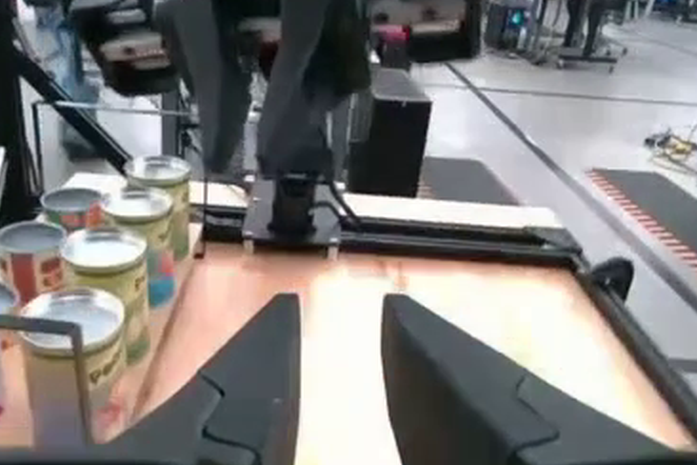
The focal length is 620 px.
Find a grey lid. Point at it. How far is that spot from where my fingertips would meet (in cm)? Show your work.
Where the fingertips would meet: at (346, 329), depth ≈ 10.9 cm
Grey lid: at (103, 248), depth ≈ 48.5 cm
Forward = object depth - fingertip depth = 48.5 - 10.9 = 37.6 cm
Right of the fingertips ≈ -15.3 cm
Down from the fingertips ≈ 0.2 cm
Straight-line distance = √(forward² + right² + down²) = √(37.6² + (-15.3)² + 0.2²) = 40.6 cm
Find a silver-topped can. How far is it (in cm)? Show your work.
Location: (138, 210)
Edge pixels: (128, 187), (172, 274)
Size in pixels = √((172 - 128)² + (274 - 187)²) = 97 px
Real size ≈ 9.0 cm
Depth = focal length × real size / size in pixels = 620 × 9.0 / 97 = 57.5 cm
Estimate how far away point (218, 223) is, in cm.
80.2
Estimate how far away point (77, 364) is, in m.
0.358
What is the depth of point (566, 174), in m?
3.333
